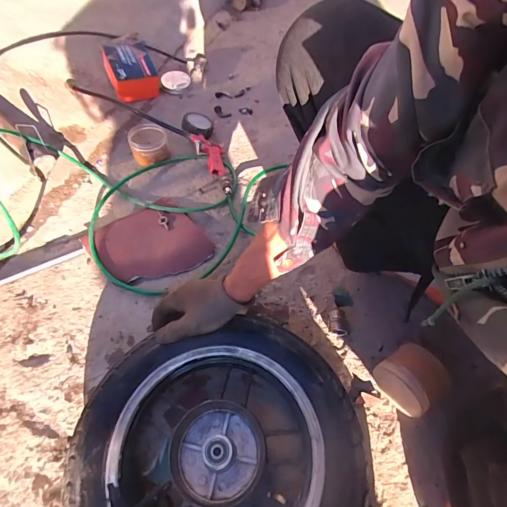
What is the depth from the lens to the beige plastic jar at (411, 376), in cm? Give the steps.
Edge pixels: (391, 354), (434, 404)
Real size across the view ≈ 9.7 cm
Size in pixels = √((434 - 391)² + (404 - 354)²) = 66 px
Focal length ≈ 350 px
Distance = focal length · real size / size in pixels = 350 · 9.7 / 66 = 51.4 cm
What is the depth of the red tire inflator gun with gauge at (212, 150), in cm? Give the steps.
Edge pixels: (183, 115), (231, 192)
Real size across the view ≈ 21.2 cm
Size in pixels = √((231 - 183)² + (192 - 115)²) = 91 px
Distance = focal length · real size / size in pixels = 350 · 21.2 / 91 = 81.5 cm
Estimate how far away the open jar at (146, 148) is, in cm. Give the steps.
Edge pixels: (141, 123), (155, 163)
Real size across the view ≈ 9.8 cm
Size in pixels = √((155 - 141)² + (163 - 123)²) = 42 px
Distance = focal length · real size / size in pixels = 350 · 9.8 / 42 = 81.7 cm
